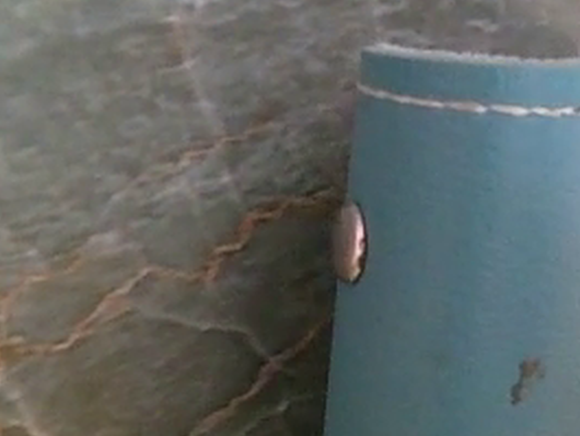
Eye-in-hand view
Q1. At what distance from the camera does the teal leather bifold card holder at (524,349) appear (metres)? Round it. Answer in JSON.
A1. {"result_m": 0.07}

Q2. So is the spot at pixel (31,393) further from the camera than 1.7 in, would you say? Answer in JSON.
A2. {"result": true}

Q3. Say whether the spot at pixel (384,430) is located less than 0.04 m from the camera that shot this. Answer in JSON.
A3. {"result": false}

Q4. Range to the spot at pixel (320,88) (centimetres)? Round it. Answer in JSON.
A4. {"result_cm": 9}

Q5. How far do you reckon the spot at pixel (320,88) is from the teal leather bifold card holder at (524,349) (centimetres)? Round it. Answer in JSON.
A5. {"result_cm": 3}

